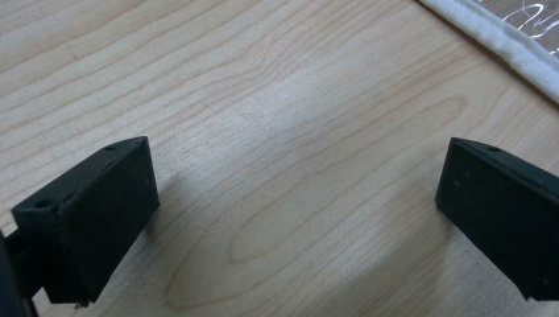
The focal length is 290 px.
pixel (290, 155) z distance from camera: 4 in
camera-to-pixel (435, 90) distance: 4 in
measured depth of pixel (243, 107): 4 in
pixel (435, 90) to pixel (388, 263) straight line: 3 in
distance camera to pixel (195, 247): 4 in
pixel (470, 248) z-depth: 4 in
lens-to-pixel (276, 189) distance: 4 in
